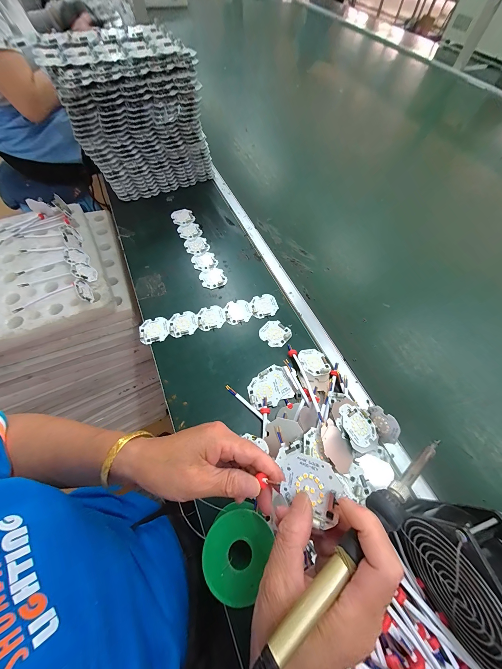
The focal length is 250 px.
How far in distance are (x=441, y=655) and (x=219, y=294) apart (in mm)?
491

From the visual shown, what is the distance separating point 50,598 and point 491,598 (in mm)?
341

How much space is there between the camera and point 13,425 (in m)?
0.268

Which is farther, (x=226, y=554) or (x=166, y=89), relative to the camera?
(x=166, y=89)

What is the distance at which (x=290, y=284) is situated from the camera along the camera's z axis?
18.53 inches

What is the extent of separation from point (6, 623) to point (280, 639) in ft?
0.555

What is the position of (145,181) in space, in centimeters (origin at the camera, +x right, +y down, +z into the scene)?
(-23.8, -34.5, 55.8)

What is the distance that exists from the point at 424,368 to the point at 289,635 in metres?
2.612

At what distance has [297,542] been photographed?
170 mm

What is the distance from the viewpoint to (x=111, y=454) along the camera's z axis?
224 millimetres

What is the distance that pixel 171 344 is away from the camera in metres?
0.404

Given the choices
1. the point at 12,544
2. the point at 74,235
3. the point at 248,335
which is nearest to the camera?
the point at 12,544

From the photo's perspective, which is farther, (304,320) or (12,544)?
(304,320)

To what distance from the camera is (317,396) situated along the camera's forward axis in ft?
1.130

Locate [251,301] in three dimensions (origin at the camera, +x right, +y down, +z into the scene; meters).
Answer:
(0.002, -0.059, 0.445)

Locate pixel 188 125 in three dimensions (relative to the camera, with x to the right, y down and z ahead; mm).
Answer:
(-127, -422, 500)

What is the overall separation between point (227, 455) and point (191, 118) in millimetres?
610

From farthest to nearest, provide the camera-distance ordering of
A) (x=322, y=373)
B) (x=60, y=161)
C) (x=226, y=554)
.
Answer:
1. (x=60, y=161)
2. (x=322, y=373)
3. (x=226, y=554)

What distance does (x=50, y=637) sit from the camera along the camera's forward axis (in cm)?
16.2

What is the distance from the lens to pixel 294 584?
159 millimetres

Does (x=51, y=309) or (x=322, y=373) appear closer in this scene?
(x=322, y=373)

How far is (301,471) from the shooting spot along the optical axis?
0.659ft

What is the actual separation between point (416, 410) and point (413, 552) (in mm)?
1937
